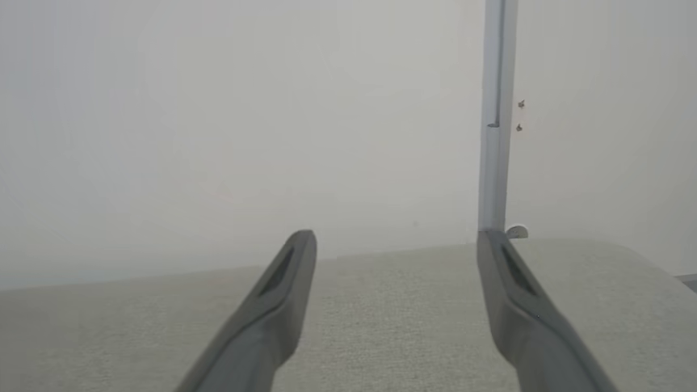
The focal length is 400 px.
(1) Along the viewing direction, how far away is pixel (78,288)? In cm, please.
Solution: About 47.2 cm.
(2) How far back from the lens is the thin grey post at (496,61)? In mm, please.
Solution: The depth is 554 mm.
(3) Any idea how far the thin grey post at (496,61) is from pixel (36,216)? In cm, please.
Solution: It's about 68.8 cm.
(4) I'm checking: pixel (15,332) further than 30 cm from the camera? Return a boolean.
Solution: true
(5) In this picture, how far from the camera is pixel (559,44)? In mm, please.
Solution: About 559 mm from the camera.
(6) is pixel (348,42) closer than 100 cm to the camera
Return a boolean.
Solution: true
